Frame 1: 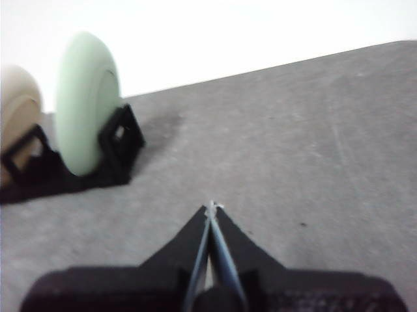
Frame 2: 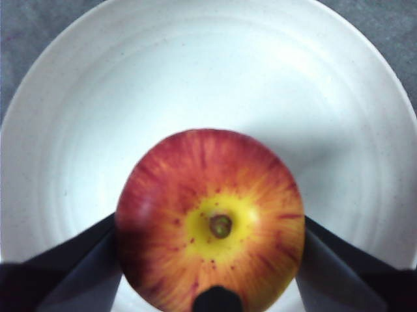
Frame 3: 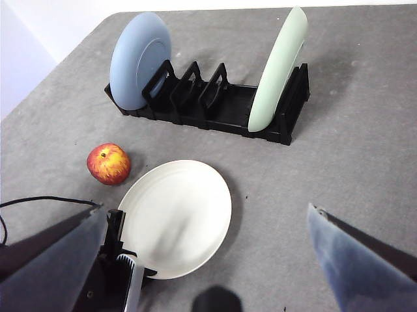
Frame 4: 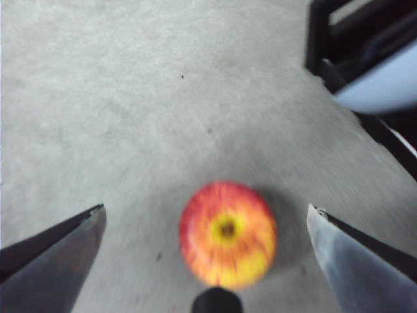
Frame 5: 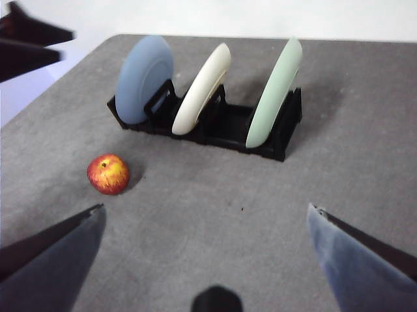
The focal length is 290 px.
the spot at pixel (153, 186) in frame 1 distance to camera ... 399 millimetres
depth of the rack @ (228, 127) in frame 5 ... 616 millimetres
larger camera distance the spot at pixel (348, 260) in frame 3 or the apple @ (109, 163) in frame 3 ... the apple @ (109, 163) in frame 3
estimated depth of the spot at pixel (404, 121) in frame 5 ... 521 millimetres
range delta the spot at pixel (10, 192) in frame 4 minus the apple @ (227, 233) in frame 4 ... 128 millimetres
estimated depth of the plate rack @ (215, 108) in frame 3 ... 595 millimetres
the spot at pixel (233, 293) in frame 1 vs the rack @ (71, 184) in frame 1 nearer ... the spot at pixel (233, 293) in frame 1
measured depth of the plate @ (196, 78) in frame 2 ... 164 millimetres
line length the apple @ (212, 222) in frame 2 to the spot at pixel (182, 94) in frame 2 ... 96 millimetres
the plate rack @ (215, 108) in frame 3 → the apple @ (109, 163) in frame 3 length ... 230 millimetres
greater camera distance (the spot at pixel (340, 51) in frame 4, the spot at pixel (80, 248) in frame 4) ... the spot at pixel (340, 51) in frame 4
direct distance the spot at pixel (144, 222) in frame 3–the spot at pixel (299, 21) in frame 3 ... 381 millimetres
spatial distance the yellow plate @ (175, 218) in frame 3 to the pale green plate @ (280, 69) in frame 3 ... 281 millimetres
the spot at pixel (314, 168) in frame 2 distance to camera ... 152 millimetres
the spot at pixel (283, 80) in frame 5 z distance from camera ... 416 millimetres
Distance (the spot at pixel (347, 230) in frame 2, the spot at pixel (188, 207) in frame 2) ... 93 millimetres
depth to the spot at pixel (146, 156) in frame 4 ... 295 millimetres
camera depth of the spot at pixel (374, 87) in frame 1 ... 503 millimetres
